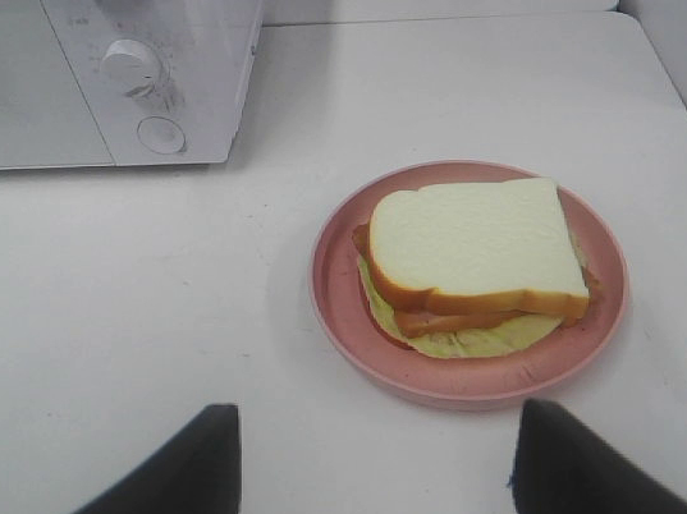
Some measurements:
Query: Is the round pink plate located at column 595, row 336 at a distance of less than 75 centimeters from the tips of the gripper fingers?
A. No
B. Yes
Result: B.
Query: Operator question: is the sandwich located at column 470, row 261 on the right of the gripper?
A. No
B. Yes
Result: B.
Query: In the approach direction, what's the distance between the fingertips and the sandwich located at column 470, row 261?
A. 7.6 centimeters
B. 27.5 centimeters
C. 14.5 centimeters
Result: B.
